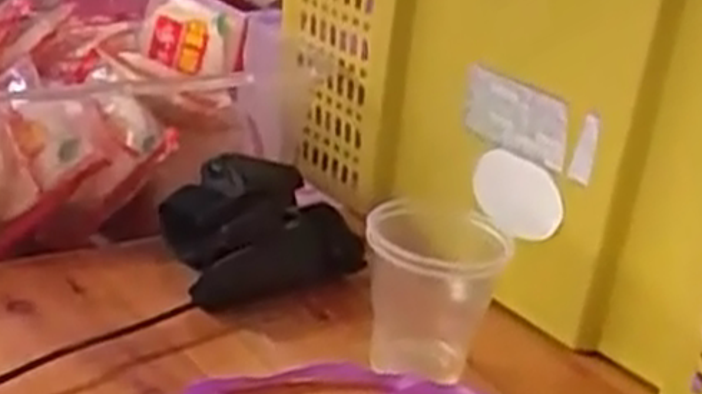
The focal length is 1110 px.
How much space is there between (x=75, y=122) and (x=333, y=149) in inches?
6.76

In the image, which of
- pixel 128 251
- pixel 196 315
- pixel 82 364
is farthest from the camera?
pixel 128 251

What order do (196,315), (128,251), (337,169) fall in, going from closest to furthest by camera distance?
(196,315) < (128,251) < (337,169)

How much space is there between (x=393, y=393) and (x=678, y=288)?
16.6 centimetres

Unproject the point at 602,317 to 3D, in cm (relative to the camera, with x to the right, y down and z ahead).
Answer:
(13.1, 6.3, 59.4)

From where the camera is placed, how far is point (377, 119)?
2.330 feet

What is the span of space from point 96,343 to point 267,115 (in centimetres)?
26.8

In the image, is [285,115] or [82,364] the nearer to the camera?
[82,364]

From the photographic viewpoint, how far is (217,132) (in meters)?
0.728

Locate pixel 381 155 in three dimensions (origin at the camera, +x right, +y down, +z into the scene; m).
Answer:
(0.019, -0.026, 0.709)

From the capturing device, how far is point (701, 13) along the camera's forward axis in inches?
20.53

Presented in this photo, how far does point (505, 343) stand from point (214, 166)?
201 mm

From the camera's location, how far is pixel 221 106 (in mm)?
688

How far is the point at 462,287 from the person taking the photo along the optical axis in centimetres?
55.8

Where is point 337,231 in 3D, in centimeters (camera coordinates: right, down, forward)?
(-0.8, 2.0, 65.1)

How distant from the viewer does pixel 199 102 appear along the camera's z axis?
678mm

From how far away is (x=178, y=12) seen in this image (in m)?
0.767

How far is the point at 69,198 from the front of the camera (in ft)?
2.085

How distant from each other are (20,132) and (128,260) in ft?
0.313

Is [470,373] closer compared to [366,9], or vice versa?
[470,373]

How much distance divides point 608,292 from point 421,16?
0.633 ft

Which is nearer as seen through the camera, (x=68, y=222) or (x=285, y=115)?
(x=68, y=222)

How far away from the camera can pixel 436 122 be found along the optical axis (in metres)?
0.693
